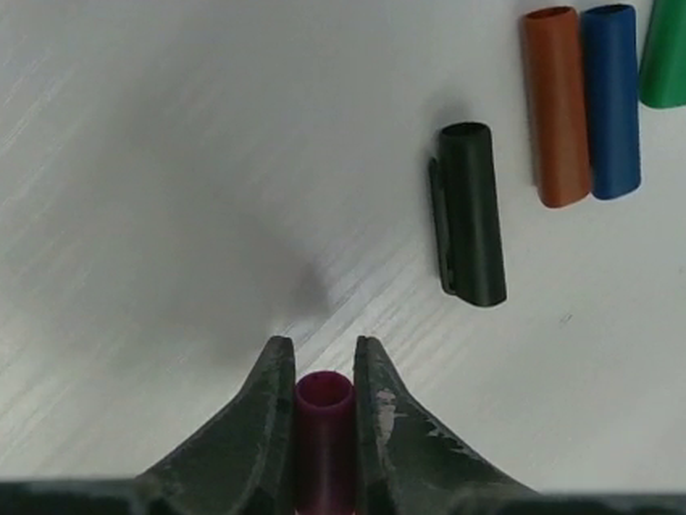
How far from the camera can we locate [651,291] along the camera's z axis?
193mm

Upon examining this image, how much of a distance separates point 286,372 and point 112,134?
5.2cm

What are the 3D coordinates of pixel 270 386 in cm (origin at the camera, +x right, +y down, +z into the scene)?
(-1.2, 2.1, 11.3)

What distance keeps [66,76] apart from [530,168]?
10.1cm

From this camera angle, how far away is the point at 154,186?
5.14 inches

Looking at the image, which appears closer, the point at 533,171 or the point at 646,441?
the point at 533,171

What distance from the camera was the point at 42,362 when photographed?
0.135 metres

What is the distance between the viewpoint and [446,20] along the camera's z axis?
14.0 centimetres

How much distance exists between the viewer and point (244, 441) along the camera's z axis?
0.297ft

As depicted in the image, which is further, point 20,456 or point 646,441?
point 646,441

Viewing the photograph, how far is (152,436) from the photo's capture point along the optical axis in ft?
0.496

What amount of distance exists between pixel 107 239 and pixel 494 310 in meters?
0.094

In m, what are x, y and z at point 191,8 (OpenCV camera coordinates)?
(-0.026, -0.043, 0.121)

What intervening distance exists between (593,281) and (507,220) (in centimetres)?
3.6

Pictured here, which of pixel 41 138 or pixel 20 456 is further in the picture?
pixel 20 456

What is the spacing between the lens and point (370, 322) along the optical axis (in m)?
0.161

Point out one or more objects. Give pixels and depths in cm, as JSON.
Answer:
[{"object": "magenta cap", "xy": [325, 465], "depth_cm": 11.7}, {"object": "loose caps", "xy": [578, 102], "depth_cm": 14.8}]

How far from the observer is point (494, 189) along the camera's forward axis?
15.0cm
